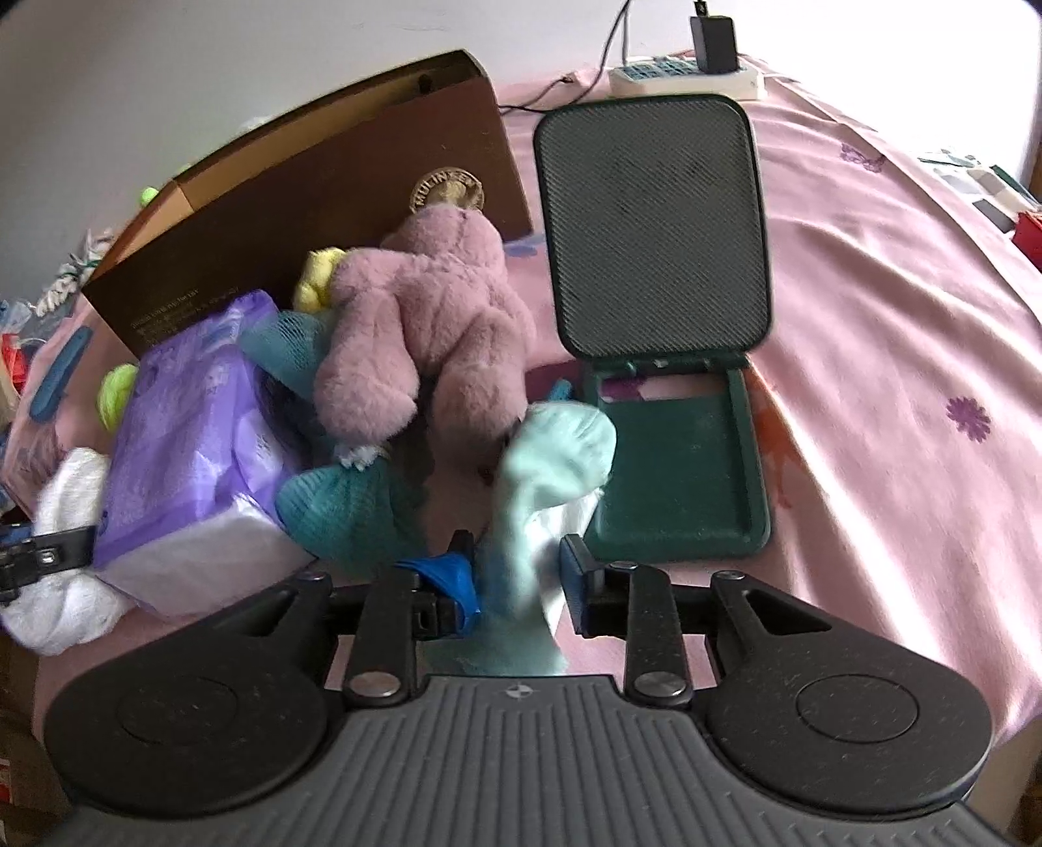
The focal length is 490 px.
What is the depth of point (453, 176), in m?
0.26
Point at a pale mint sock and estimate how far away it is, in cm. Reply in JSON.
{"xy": [554, 470], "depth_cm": 13.8}
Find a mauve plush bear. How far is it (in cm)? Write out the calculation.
Pixel: (430, 326)
Opposite edges: (335, 315), (532, 346)
Size in the image = sqrt((532 - 335)^2 + (346 - 315)^2) = 199 px
Actual size: about 8.8 cm
Distance from the camera = focal length * actual size / size in the image = 490 * 8.8 / 199 = 21.7 cm
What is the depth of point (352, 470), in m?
0.18
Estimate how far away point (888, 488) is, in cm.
15.2
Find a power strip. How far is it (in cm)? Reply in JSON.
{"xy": [684, 75], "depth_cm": 39.2}
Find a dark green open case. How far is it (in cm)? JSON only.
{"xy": [671, 417], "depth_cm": 19.2}
